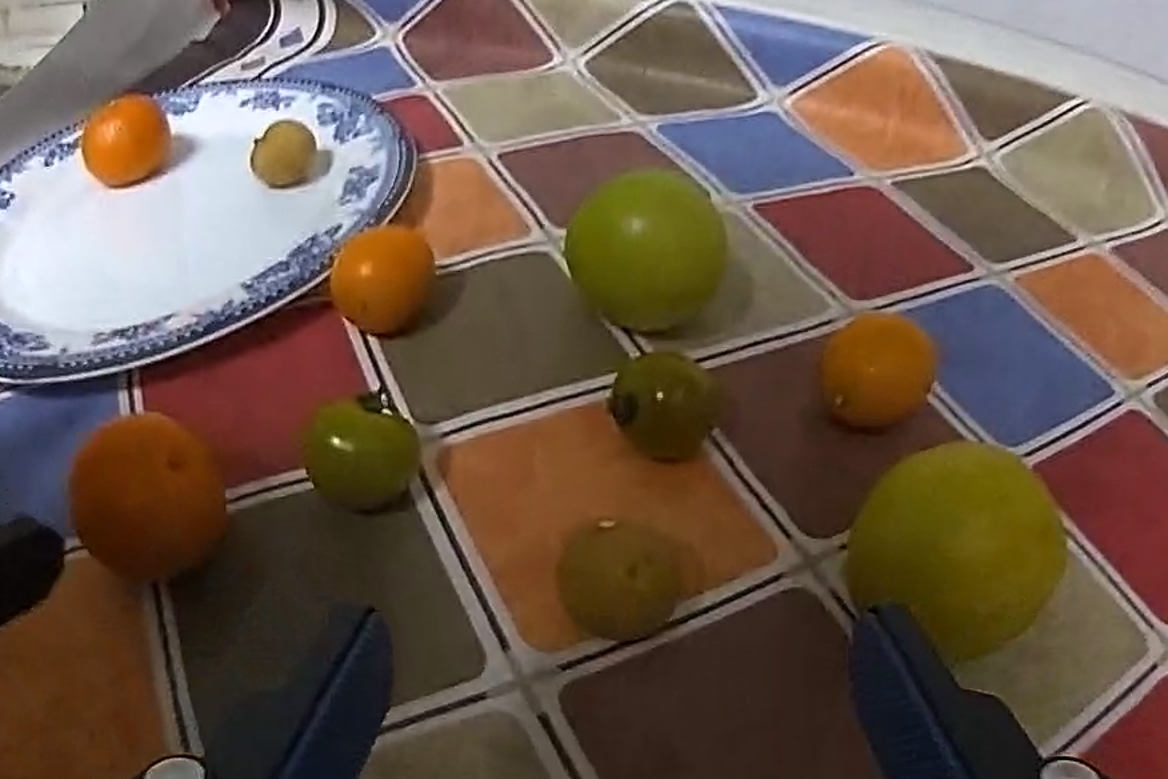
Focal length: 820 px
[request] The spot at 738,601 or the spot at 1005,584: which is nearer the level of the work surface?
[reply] the spot at 738,601
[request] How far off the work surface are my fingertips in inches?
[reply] 2.1 inches
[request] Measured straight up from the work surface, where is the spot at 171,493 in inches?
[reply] 1.1 inches
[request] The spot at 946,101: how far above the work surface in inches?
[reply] 1.0 inches
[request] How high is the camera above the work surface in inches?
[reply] 6.6 inches
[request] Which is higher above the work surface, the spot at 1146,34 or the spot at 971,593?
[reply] the spot at 1146,34
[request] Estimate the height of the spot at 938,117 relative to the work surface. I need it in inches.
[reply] 0.6 inches
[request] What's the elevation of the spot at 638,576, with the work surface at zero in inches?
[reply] 0.8 inches
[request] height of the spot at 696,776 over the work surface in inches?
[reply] 0.0 inches
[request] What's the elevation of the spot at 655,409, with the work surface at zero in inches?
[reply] 0.7 inches
